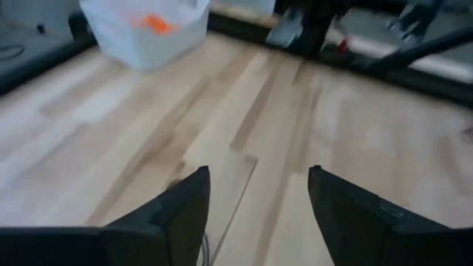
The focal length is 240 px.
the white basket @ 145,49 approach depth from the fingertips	30 cm.
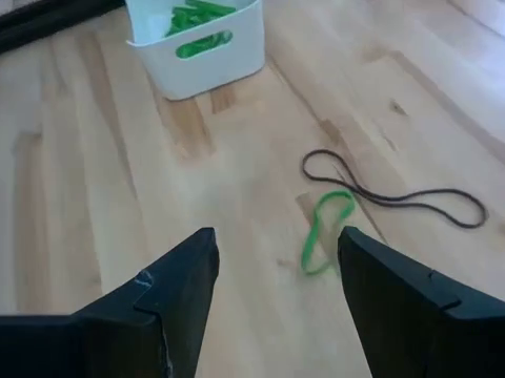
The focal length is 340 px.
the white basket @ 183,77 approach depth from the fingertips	28 cm.
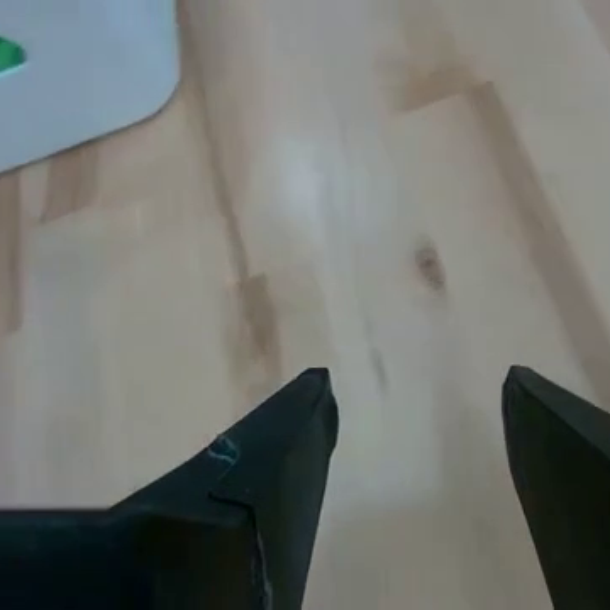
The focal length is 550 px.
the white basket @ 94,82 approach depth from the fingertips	15 cm.
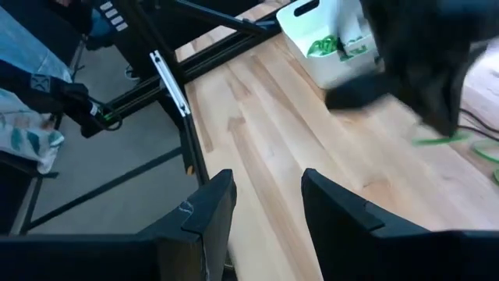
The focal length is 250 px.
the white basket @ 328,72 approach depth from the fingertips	34 cm.
